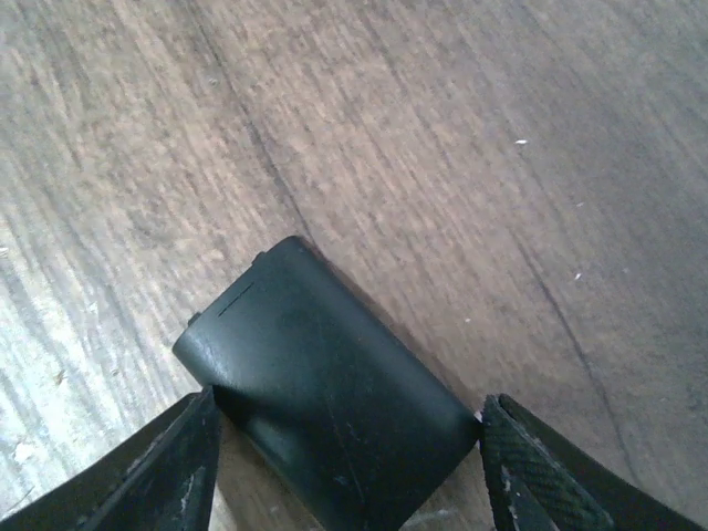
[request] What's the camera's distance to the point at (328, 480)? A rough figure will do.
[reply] 4 inches
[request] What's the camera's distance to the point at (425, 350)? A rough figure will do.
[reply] 4 inches
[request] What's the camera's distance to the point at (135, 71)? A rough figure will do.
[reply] 4 inches
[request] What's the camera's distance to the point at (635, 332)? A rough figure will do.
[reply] 4 inches
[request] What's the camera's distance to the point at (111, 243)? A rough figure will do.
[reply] 4 inches
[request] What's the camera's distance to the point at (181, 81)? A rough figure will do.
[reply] 4 inches
